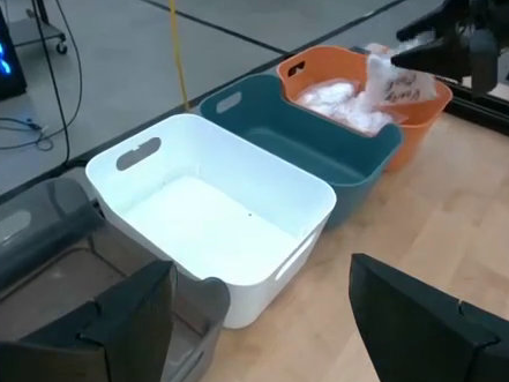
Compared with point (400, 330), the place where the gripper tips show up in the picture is higher.
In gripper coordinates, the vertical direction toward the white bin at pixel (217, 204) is down.
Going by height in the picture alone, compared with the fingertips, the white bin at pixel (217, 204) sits higher.
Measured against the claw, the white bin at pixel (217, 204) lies left.
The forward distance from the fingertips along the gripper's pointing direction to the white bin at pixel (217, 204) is 29 cm.
